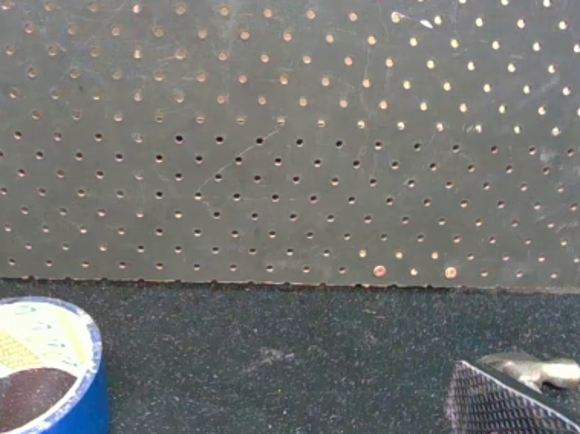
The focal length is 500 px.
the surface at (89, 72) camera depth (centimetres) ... 29
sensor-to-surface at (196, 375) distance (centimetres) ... 28
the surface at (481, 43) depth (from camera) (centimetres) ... 32
